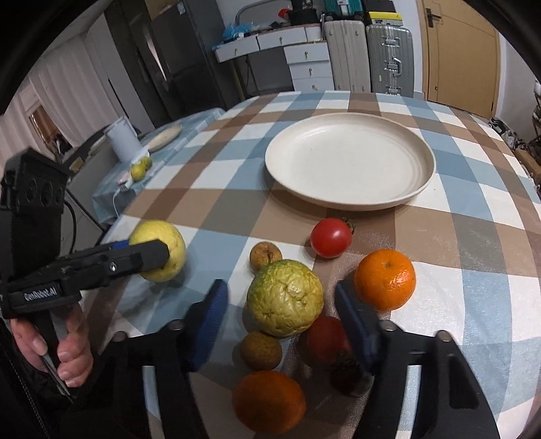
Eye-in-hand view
Prompt: Would you say the empty cream plate near column 349, row 162 or the white jar near column 123, row 140 is farther from the camera?
Response: The white jar.

Prompt: Work out how far the white jar near column 123, row 140 is from the empty cream plate near column 349, row 162.
Response: 106.9 centimeters.

Prompt: Where along the depth axis is the flat dish near column 164, row 136, counting from the camera?
Response: 75.2 centimeters.

Prompt: Camera distance of point column 355, row 152?
Response: 23.4 centimeters.

Prompt: how about point column 335, row 117, is it farther than 10 centimeters from the camera
Response: Yes.

Prompt: What's the depth to point column 143, row 115?
Response: 215.2 centimeters.

Prompt: For this photo, is point column 177, row 96 or point column 367, row 102 closer to the camera?
Response: Point column 367, row 102.

